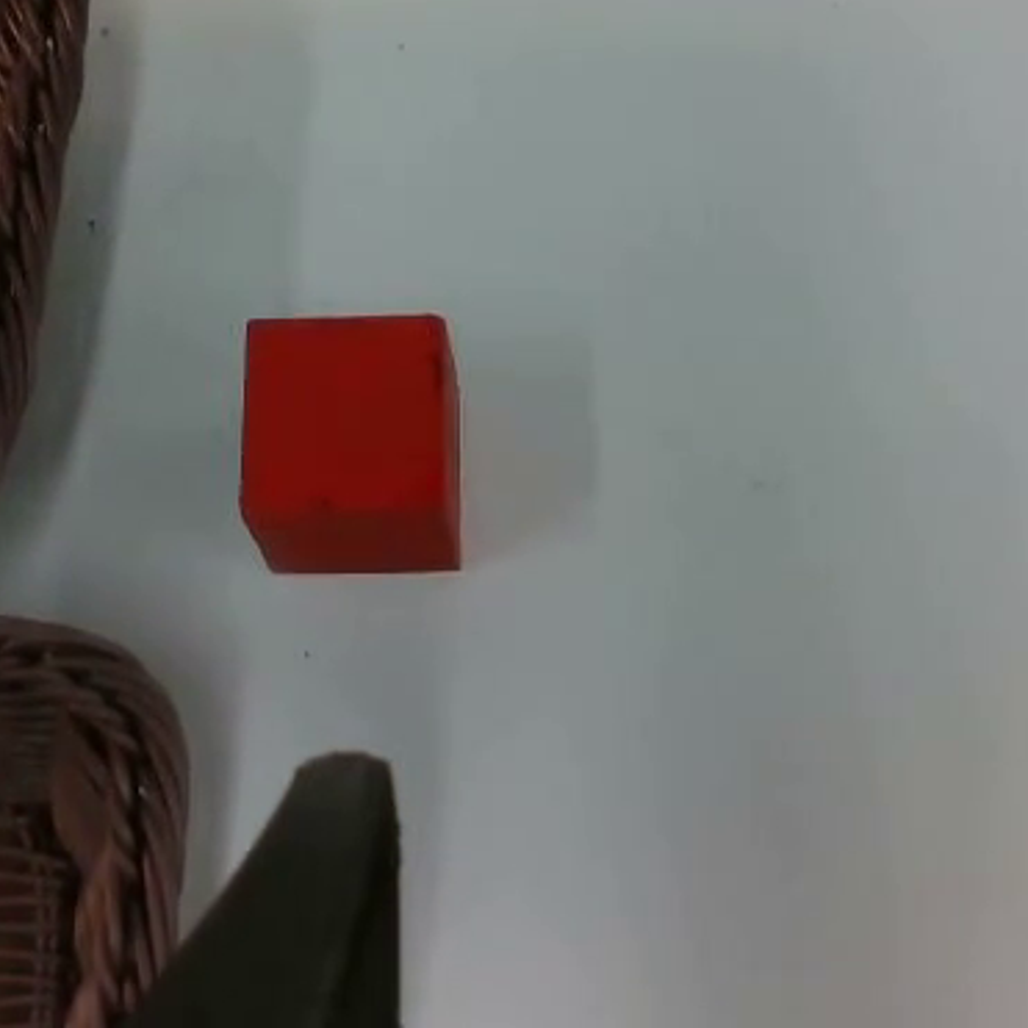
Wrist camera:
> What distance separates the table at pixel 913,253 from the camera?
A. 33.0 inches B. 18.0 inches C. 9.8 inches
B
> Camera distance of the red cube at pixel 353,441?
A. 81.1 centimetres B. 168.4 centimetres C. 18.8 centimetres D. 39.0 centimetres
D
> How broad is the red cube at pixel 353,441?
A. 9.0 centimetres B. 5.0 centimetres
B
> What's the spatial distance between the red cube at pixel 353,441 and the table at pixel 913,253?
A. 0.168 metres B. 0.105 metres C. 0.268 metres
A
